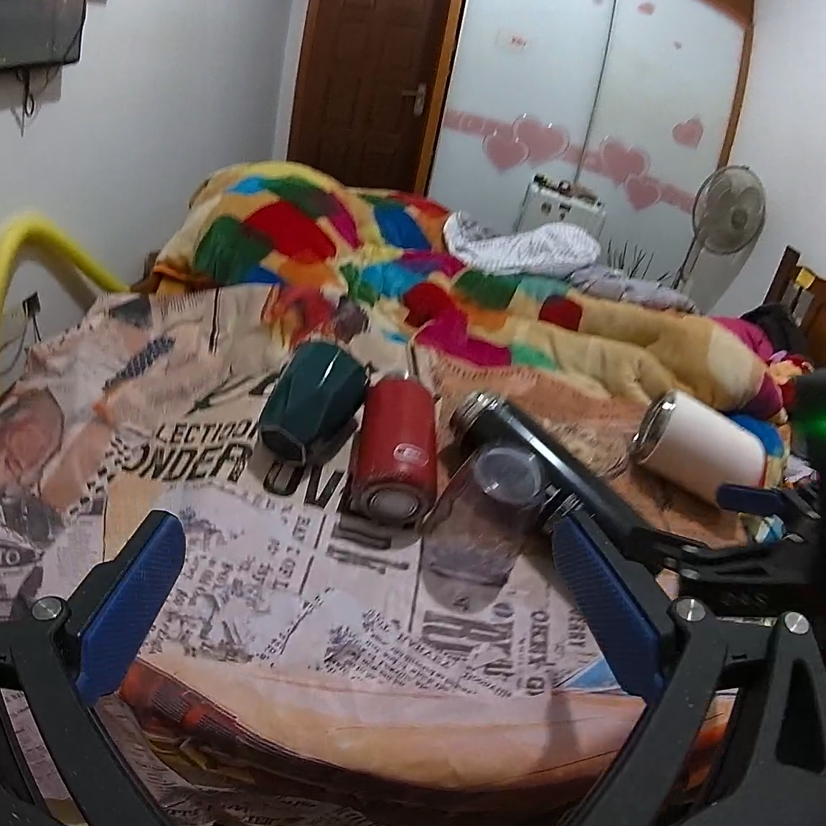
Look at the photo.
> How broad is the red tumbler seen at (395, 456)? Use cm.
roughly 5.9 cm
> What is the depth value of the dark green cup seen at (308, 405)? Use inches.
roughly 13.0 in
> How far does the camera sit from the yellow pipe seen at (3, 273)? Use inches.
roughly 32.1 in
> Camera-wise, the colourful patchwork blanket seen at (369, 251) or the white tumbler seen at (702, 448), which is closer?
the white tumbler
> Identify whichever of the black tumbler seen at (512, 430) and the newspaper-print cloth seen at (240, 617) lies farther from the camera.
the black tumbler
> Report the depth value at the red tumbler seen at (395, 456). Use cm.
roughly 29.4 cm
